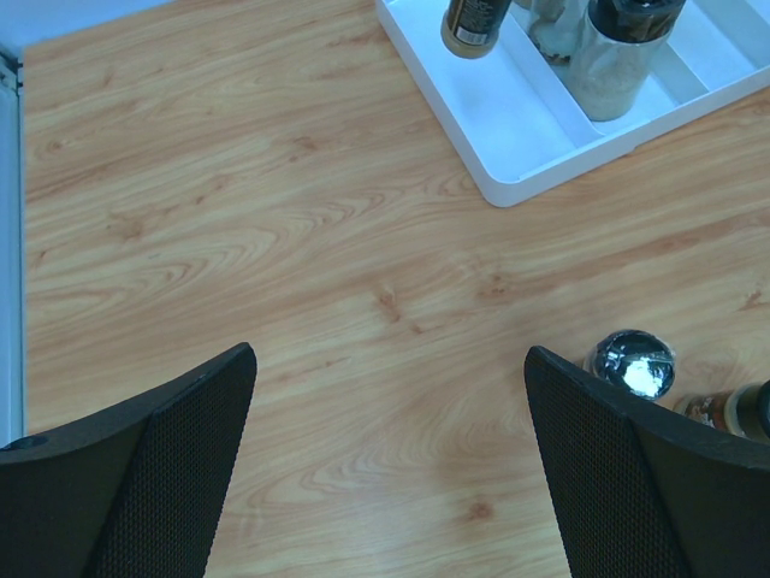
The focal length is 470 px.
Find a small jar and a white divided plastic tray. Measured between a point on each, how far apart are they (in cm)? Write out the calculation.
Small jar: pixel (623, 33), depth: about 32.8 cm
White divided plastic tray: pixel (525, 139), depth: about 42.0 cm
Gap in the image plane: about 6.4 cm
Depth gap = 42.0 - 32.8 = 9.2 cm
Distance = sqrt(gap in the image plane^2 + depth gap^2) = sqrt(6.4^2 + 9.2^2) = 11.2 cm
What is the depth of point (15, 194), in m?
0.515
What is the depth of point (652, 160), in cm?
40.3
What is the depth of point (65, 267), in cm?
43.5
